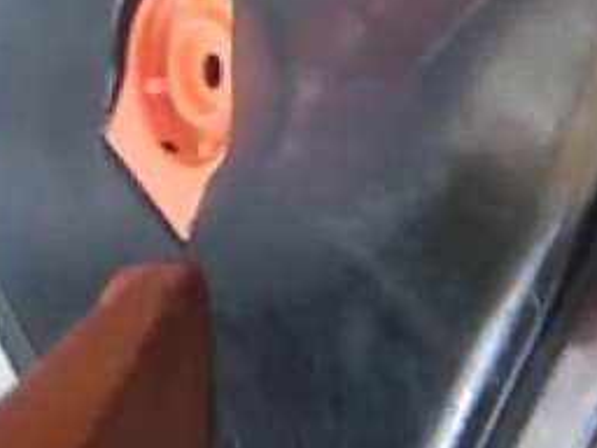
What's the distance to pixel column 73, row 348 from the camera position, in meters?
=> roughly 0.10 meters
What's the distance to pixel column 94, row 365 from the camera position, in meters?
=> roughly 0.10 meters
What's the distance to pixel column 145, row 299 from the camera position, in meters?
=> roughly 0.11 meters
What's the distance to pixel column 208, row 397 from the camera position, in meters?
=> roughly 0.12 meters
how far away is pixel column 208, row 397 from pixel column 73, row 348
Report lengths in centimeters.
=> roughly 2 centimeters
